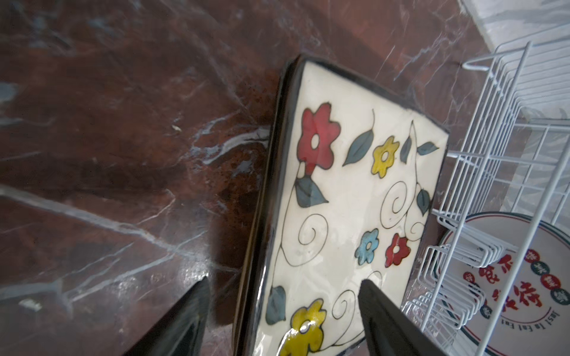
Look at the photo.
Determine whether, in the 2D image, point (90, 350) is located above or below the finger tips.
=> below
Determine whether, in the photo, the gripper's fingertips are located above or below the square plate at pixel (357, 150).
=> below
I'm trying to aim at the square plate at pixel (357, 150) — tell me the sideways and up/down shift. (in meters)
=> 0.054 metres to the right and 0.039 metres up
